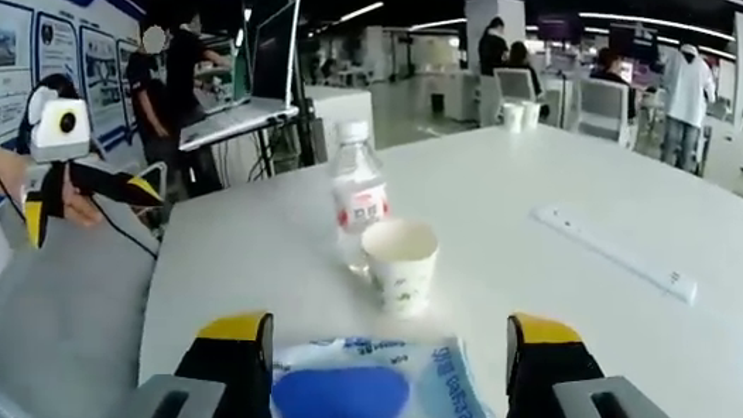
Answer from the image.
The cup, length end to end, in millimetres? No need to be exact.
=> 96 millimetres
Measure how far the bottle at x=360, y=202 and the long white strip at x=615, y=253 are from each other. In millimetres, please. No need to be exact.
=> 353 millimetres
